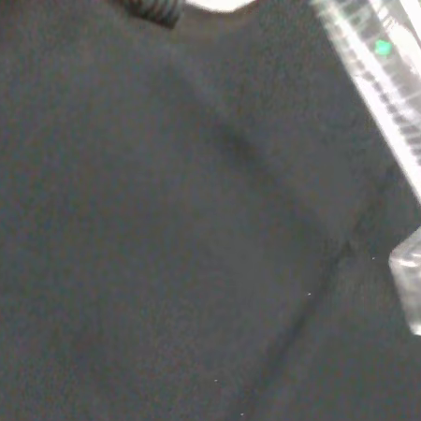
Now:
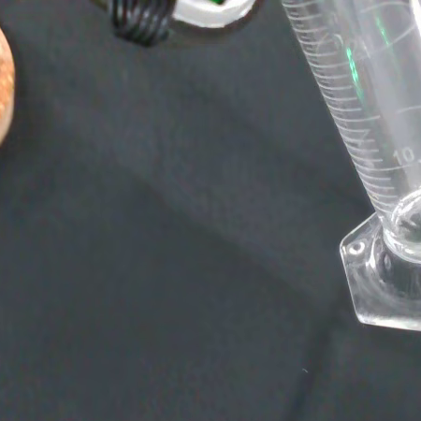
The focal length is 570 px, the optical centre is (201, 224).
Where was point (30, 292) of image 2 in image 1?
[31, 156]
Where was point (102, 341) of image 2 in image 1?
[105, 226]
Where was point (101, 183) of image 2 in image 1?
[124, 51]
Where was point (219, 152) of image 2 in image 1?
[255, 45]
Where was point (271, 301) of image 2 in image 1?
[287, 218]
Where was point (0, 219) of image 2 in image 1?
[6, 66]
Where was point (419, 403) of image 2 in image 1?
[416, 347]
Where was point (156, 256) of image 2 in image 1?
[174, 146]
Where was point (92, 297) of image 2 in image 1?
[99, 176]
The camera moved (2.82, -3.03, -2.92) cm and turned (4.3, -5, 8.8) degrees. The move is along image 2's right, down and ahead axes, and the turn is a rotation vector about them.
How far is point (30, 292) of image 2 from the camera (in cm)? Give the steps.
In image 1: (31, 156)
Lens distortion: small
Corrected for the turn = (31, 156) rotated by (-4.3, 5, -8.8) degrees = (80, 222)
Parallax in y = 222 - 292 = -70 px
Pixels from centre = 222 - 224 = -2 px
Depth = (focal length * move down - pixels from centre * move ahead) / parallax = (570 * (-3.03) - (-2) * (-2.92)) / (-70) = (-1727.1 - 5.84) / (-70) = -1732.94 / (-70) = 24.8 cm
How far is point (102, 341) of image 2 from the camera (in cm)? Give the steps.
In image 1: (105, 226)
Lens distortion: small
Corrected for the turn = (105, 226) rotated by (-4.3, 5, -8.8) degrees = (160, 279)
Parallax in y = 279 - 341 = -62 px
Pixels from centre = 279 - 224 = 55 px
Depth = (focal length * move down - pixels from centre * move ahead) / parallax = (570 * (-3.03) - 55 * (-2.92)) / (-62) = (-1727.1 - (-160.6)) / (-62) = -1566.5 / (-62) = 25.3 cm
